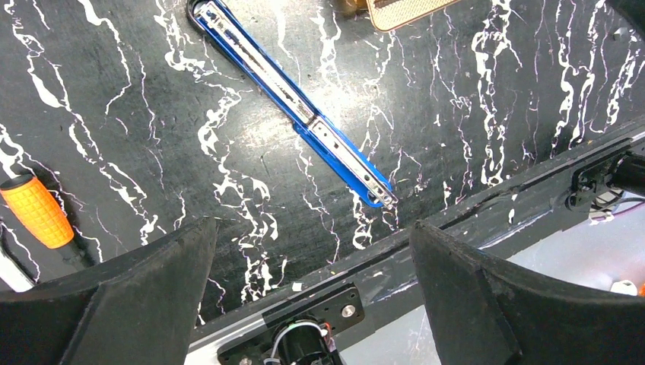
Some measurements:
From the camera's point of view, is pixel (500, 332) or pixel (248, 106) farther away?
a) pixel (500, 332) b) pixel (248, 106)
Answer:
b
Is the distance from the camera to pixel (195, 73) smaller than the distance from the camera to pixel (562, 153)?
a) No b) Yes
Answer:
b
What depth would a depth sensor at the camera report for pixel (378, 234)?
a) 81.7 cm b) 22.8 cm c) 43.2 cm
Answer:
c
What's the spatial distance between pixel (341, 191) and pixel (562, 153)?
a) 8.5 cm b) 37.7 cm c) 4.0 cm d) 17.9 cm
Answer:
b
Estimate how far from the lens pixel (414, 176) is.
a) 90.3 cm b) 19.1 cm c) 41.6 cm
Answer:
c
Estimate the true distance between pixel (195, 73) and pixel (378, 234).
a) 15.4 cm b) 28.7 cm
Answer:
b
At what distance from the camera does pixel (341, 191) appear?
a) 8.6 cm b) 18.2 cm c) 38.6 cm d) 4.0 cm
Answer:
c
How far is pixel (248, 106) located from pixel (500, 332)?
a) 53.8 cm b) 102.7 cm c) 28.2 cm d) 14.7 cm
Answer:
c
